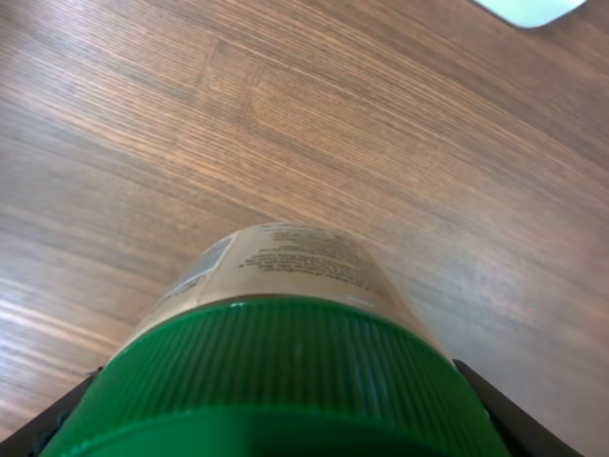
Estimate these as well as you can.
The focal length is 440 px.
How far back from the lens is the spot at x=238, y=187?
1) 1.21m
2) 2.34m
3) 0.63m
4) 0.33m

4)

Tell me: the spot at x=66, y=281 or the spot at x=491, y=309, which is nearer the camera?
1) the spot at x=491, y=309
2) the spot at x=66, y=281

2)

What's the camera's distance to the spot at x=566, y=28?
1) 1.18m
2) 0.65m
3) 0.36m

3)

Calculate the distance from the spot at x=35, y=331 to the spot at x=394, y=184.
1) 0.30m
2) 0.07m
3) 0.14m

1)

